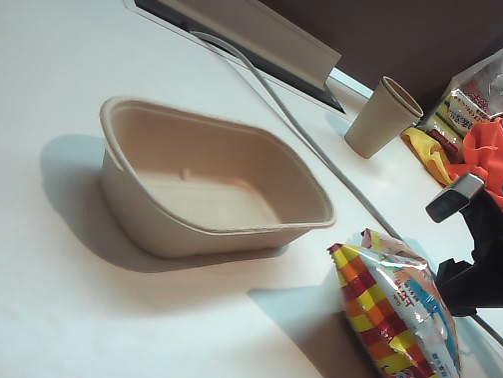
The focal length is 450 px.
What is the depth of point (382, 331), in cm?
29.1
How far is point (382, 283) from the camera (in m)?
0.294
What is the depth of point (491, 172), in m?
0.926
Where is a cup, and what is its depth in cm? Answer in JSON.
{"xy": [380, 117], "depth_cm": 64.6}
